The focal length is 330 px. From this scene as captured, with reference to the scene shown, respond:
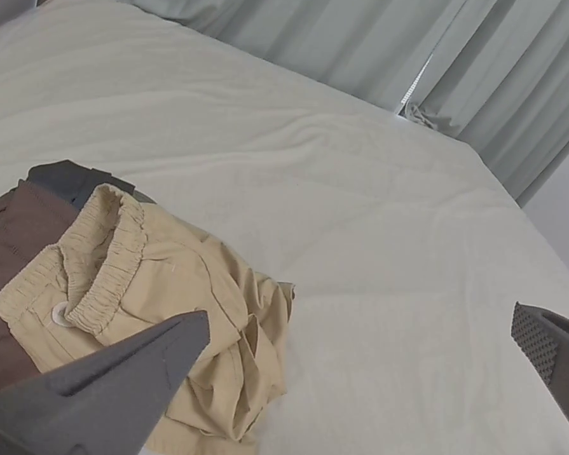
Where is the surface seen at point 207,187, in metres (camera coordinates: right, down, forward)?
(-0.136, -0.066, 0.583)

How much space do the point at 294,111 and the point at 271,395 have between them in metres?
0.78

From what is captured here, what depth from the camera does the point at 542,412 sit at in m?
0.49

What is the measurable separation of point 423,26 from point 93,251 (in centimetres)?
134.2

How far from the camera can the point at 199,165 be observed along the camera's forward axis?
60.6cm

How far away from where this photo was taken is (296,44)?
1.15 metres

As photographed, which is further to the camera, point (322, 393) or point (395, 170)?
point (395, 170)

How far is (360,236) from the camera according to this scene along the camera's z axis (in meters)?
0.67

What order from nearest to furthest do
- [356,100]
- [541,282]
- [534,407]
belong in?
[534,407] → [541,282] → [356,100]

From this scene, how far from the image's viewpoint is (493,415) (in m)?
0.47

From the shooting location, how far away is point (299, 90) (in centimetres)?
107.4

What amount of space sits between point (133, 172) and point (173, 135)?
13.9cm

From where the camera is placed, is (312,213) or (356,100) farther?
(356,100)

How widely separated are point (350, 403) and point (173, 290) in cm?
28.4

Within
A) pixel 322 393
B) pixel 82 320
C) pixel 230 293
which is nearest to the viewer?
pixel 82 320

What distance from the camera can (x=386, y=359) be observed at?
49.1cm

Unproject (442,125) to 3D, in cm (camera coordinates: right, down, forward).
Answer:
(78.4, -49.2, 145.9)

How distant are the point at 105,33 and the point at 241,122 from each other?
1.545 feet

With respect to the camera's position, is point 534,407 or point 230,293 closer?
point 230,293

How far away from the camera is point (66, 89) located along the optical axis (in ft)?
1.85

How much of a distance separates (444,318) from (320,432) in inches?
13.41

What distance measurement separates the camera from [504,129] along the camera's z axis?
5.015 ft

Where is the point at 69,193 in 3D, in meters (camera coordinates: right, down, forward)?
(-0.271, -0.030, 0.390)
